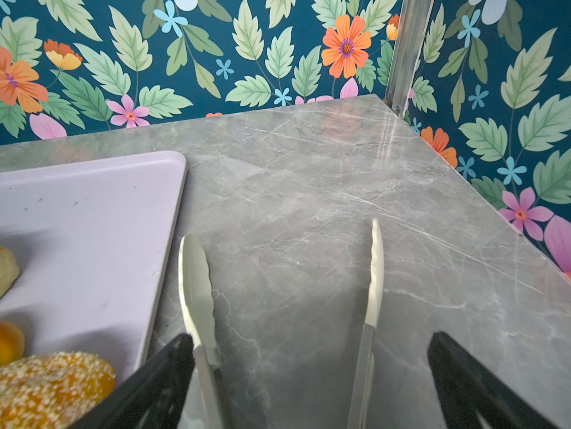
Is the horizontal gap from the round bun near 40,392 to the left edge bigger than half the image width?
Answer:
no
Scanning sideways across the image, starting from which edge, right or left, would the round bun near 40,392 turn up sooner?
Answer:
left
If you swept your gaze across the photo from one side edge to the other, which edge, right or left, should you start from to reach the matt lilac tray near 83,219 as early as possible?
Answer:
left
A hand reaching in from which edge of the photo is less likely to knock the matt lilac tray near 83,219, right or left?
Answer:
right
